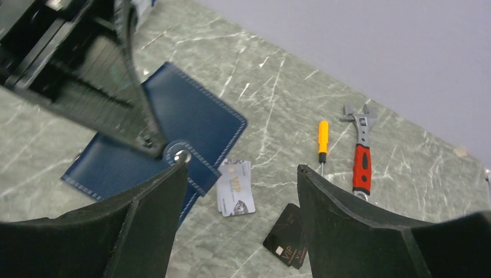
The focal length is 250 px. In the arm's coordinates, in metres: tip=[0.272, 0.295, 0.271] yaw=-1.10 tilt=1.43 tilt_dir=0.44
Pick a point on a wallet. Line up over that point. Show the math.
Wallet: at (201, 124)
Going straight down, the gripper lands at: (205, 243)
Error right in the image ≈ -0.026 m
Error up in the image ≈ 0.042 m
Image right, in the arm's axes = (cos(yaw), sin(yaw)) = (cos(-1.10), sin(-1.10)) = (0.454, -0.891)
Image up, in the arm's axes = (-sin(yaw), cos(yaw)) = (0.891, 0.454)
Move = error right * image right + error up * image up = -0.026 * (0.454, -0.891) + 0.042 * (0.891, 0.454) = (0.026, 0.042) m
New position = tip + move = (0.272, 0.295) + (0.026, 0.042) = (0.298, 0.337) m
Distance to move = sqrt(0.026^2 + 0.042^2) = 0.049 m
Lined up already (within 0.02 m)? 0.049 >= 0.02, so no
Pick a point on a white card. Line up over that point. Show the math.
White card: at (234, 190)
Going straight down, the gripper lands at: (205, 243)
Error right in the image ≈ 0.039 m
Error up in the image ≈ 0.082 m
Image right, in the arm's axes = (cos(yaw), sin(yaw)) = (cos(-1.10), sin(-1.10)) = (0.454, -0.891)
Image up, in the arm's axes = (-sin(yaw), cos(yaw)) = (0.891, 0.454)
Move = error right * image right + error up * image up = 0.039 * (0.454, -0.891) + 0.082 * (0.891, 0.454) = (0.091, 0.002) m
New position = tip + move = (0.272, 0.295) + (0.091, 0.002) = (0.363, 0.297) m
Distance to move = sqrt(0.091^2 + 0.002^2) = 0.091 m
Lined up already (within 0.02 m)? 0.091 >= 0.02, so no
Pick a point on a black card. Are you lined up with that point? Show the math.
Black card: at (284, 242)
Going straight down, the gripper lands at: (205, 243)
Error right in the image ≈ 0.122 m
Error up in the image ≈ 0.006 m
Image right, in the arm's axes = (cos(yaw), sin(yaw)) = (cos(-1.10), sin(-1.10)) = (0.454, -0.891)
Image up, in the arm's axes = (-sin(yaw), cos(yaw)) = (0.891, 0.454)
Move = error right * image right + error up * image up = 0.122 * (0.454, -0.891) + 0.006 * (0.891, 0.454) = (0.061, -0.106) m
New position = tip + move = (0.272, 0.295) + (0.061, -0.106) = (0.333, 0.189) m
Distance to move = sqrt(0.061^2 + (-0.106)^2) = 0.122 m
Lined up (within 0.02 m)? 0.122 >= 0.02, so no
